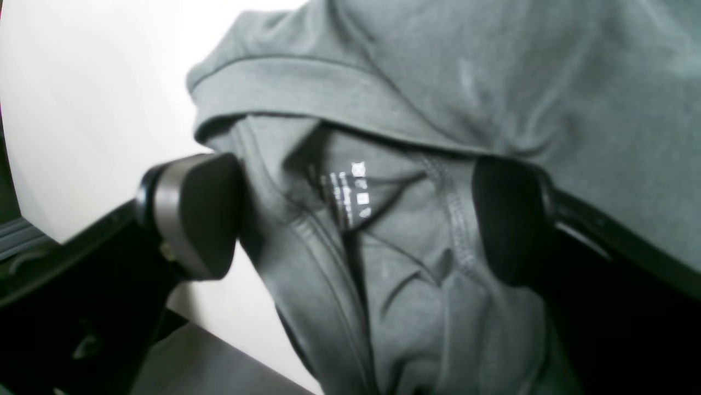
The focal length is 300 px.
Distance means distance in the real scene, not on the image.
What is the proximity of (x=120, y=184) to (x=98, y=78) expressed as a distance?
0.083 metres

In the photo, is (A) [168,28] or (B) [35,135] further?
(B) [35,135]

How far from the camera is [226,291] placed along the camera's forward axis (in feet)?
0.787

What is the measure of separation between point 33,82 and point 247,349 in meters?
0.294

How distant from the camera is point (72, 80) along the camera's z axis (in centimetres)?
22.9

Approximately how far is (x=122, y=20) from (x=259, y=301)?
0.683 ft

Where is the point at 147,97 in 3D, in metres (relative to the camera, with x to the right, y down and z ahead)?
(-0.137, -0.067, 0.200)

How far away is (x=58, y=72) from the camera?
0.761 ft

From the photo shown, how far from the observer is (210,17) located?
0.160m

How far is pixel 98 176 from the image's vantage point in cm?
25.9

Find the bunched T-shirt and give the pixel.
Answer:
[438,110]

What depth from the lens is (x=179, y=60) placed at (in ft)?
0.586

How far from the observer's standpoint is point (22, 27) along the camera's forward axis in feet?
0.764

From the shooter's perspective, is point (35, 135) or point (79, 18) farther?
point (35, 135)

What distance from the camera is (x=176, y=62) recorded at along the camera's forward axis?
0.180m

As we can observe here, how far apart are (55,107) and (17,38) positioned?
61 mm

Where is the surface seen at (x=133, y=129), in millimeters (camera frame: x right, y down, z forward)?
(-158, -50, 217)
